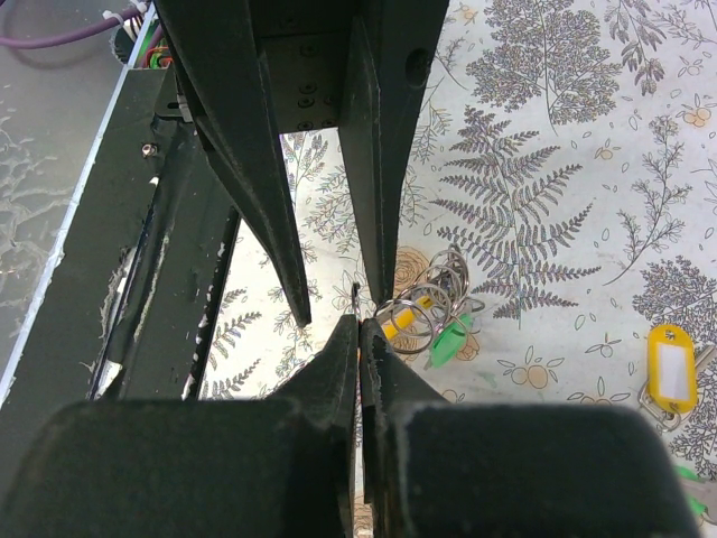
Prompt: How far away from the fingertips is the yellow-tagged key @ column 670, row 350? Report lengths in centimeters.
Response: 19.2cm.

